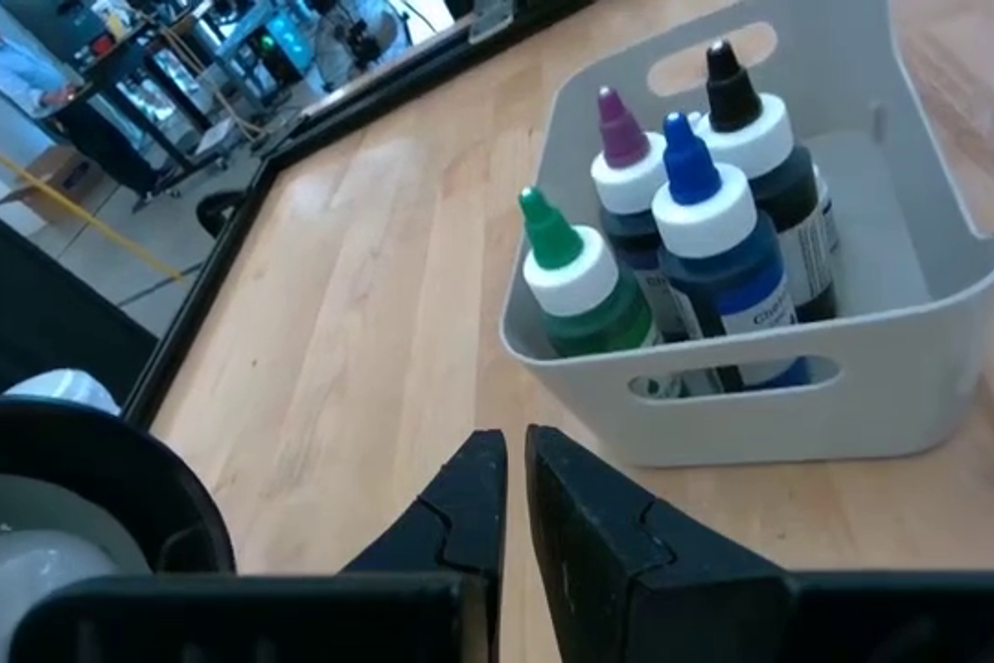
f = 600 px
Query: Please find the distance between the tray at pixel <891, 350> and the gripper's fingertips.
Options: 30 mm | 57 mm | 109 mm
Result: 109 mm
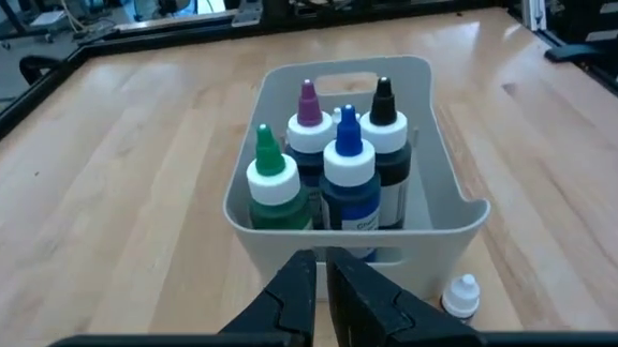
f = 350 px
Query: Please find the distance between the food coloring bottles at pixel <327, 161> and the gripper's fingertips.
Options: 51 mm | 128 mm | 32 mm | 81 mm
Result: 81 mm
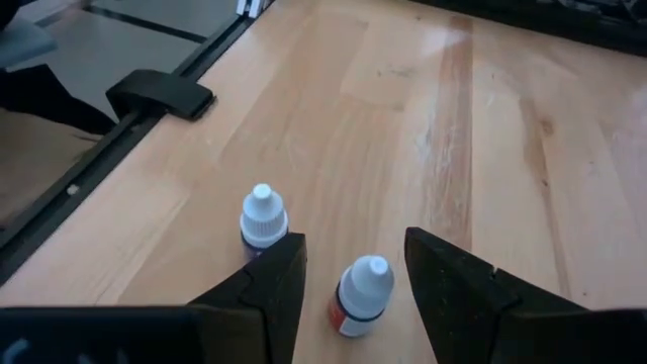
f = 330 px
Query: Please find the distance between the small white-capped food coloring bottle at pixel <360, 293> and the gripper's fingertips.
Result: 17 mm
